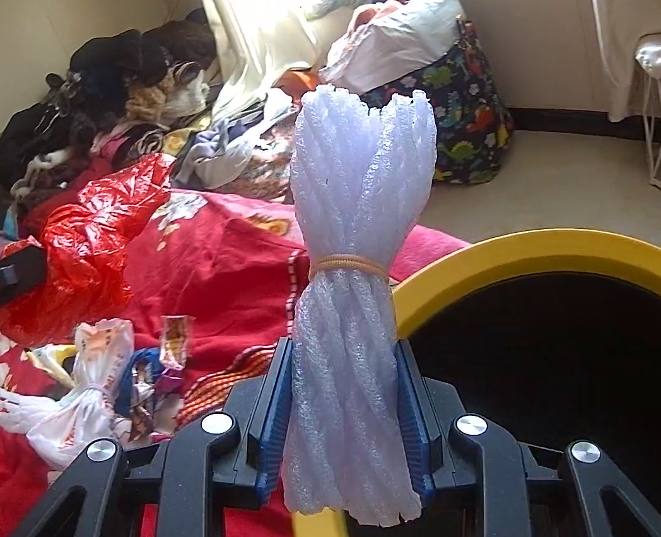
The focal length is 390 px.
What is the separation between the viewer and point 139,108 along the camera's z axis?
59.41 inches

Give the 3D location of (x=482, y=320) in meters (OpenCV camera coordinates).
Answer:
(0.097, 0.034, 0.234)

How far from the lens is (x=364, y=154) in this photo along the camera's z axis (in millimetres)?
124

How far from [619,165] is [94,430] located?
138.6 cm

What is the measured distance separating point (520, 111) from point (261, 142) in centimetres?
98.6

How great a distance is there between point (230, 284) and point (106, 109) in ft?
5.28

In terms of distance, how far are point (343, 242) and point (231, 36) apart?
5.926 ft

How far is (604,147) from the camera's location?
1033 millimetres

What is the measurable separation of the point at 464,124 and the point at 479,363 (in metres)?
0.99

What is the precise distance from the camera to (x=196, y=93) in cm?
159.9

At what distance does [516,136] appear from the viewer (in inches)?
50.56

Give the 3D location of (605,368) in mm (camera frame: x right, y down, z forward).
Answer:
(189, 72, 213)

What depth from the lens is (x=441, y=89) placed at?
0.98 metres

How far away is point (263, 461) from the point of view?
77mm

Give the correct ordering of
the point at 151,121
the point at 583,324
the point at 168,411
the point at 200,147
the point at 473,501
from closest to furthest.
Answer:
the point at 473,501 → the point at 583,324 → the point at 168,411 → the point at 200,147 → the point at 151,121

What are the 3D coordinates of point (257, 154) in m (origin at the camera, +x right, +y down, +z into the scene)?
(-0.274, -0.418, 1.375)

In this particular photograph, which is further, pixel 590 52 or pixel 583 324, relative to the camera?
pixel 590 52

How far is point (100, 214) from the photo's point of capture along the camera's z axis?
0.600 feet

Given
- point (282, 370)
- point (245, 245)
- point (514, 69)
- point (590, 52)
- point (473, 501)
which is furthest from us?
point (514, 69)

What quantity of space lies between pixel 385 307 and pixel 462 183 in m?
1.20

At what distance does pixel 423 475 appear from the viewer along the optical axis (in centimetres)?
7.2

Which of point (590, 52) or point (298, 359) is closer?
point (298, 359)

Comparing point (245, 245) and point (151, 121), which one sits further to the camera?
point (151, 121)
